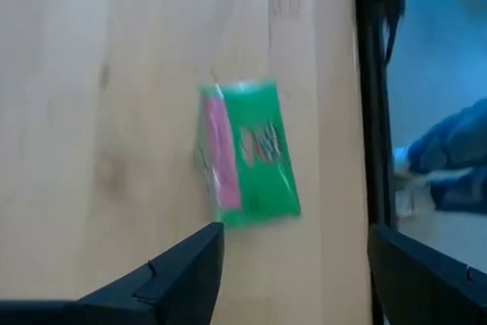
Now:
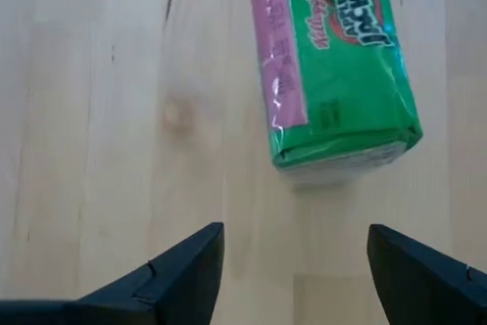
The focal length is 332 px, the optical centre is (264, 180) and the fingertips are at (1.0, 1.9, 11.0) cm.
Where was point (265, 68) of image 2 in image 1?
[215, 170]
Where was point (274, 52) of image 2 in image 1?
[220, 160]
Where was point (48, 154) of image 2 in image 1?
out of view
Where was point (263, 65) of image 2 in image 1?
[212, 166]
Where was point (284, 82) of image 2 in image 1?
[227, 180]
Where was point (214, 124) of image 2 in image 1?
[143, 177]
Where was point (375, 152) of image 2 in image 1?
[275, 220]
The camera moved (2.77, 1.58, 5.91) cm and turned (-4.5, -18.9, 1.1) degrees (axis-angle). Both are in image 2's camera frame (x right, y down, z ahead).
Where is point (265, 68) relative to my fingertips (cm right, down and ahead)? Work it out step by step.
Same point in image 1: (215, 170)
Lens distortion: small
Without the rotation = (215, 170) rotated by (4.5, 18.9, -1.1) degrees = (325, 143)
Shift in y = 143 - 68 = 75 px
Pixels from centre = 143 - 180 = -37 px
Depth = (focal length · move down - pixels from centre · move ahead) / shift = (332 · 1.58 - (-37) · 5.91) / 75 = (524.56 - (-218.67)) / 75 = 743.23 / 75 = 9.9 cm
Right of the camera = (x - centre x) · depth / focal length = (265 - 264) · 9.9 / 332 = 0.0 cm
Down from the camera = (y - centre y) · depth / focal length = (68 - 180) · 9.9 / 332 = -3.3 cm
From the fingertips = (right, down, depth) - fingertips = (0.0, -3.3, 9.9) - (1.0, 1.9, 11.0) = (-1.0, -5.2, -1.1) cm
Is that point where the fingertips would close? no
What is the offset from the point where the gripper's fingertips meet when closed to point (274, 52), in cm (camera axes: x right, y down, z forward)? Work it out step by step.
Same point in image 1: (220, 160)
Lens distortion: small
Without the rotation = (220, 160) rotated by (4.5, 18.9, -1.1) degrees = (330, 133)
Shift in y = 133 - 52 = 81 px
Pixels from centre = 133 - 180 = -47 px
Depth = (focal length · move down - pixels from centre · move ahead) / shift = (332 · 1.58 - (-47) · 5.91) / 81 = (524.56 - (-277.77)) / 81 = 802.33 / 81 = 9.9 cm
Right of the camera = (x - centre x) · depth / focal length = (274 - 264) · 9.9 / 332 = 0.3 cm
Down from the camera = (y - centre y) · depth / focal length = (52 - 180) · 9.9 / 332 = -3.8 cm
From the fingertips = (right, down, depth) - fingertips = (0.3, -3.8, 9.9) - (1.0, 1.9, 11.0) = (-0.7, -5.7, -1.1) cm
Is that point where the fingertips would close? no
